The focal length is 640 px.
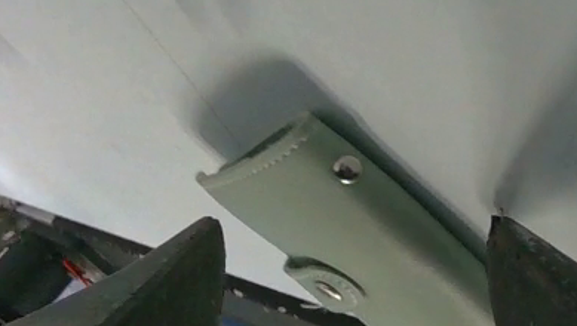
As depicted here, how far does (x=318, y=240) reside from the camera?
0.601 feet

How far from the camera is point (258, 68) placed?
0.514ft

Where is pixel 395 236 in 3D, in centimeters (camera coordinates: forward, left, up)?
(15.9, -2.7, -1.8)

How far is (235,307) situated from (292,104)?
0.25 metres

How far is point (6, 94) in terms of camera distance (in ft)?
1.01

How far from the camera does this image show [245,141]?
195 millimetres

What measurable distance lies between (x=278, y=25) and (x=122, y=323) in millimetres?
73

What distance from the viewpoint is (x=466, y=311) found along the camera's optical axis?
169 millimetres

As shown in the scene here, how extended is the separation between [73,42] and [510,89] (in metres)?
0.15

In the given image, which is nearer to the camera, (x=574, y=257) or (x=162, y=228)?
(x=574, y=257)

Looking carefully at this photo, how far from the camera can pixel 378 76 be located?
13.0 cm

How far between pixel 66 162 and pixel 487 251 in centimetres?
25.5

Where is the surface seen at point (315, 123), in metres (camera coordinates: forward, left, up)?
(0.151, -0.007, 0.009)

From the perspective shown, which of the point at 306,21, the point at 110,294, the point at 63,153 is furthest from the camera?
the point at 63,153

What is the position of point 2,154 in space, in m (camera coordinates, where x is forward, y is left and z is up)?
(0.435, 0.184, 0.006)

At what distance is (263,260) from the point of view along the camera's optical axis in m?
0.28

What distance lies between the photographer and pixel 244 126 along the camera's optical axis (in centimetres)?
18.7

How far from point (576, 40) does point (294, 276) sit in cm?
13.4

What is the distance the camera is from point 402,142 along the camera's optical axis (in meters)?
0.14

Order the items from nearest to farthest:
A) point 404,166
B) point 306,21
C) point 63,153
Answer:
point 306,21, point 404,166, point 63,153

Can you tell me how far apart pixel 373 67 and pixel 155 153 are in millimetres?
145

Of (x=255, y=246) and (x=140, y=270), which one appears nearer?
(x=140, y=270)

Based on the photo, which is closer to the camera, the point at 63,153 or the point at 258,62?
the point at 258,62
